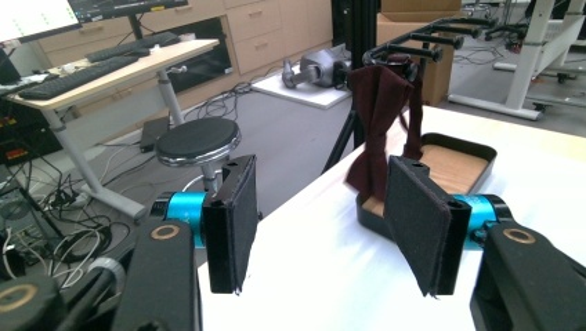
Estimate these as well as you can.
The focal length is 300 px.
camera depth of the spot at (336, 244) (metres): 0.33
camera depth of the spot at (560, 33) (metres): 1.72
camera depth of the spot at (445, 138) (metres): 0.43
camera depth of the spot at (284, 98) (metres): 2.37
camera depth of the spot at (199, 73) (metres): 2.45
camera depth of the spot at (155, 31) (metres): 2.10
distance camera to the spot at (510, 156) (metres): 0.42
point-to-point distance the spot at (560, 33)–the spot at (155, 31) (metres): 2.55
